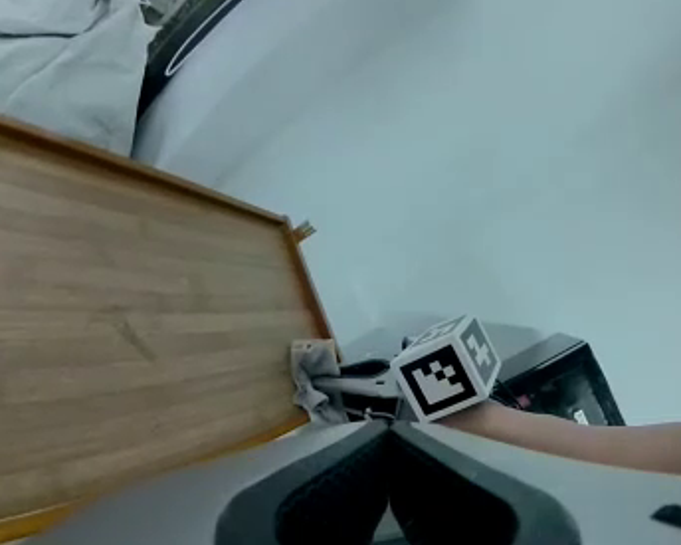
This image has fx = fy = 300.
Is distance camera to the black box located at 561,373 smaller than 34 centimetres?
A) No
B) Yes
A
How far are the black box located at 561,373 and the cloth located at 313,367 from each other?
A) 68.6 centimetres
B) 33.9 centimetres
A
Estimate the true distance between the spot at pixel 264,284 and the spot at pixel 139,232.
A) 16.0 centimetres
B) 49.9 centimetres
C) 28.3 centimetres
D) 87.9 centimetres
A
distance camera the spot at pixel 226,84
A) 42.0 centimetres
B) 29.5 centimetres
A
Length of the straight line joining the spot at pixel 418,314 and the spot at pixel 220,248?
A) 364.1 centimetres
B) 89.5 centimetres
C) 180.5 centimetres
B
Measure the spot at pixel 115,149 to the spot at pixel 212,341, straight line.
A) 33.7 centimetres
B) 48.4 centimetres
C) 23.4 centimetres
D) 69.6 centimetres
A
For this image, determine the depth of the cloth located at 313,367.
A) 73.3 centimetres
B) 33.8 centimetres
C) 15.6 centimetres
B
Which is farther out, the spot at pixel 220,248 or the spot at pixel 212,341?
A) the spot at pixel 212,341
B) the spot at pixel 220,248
B
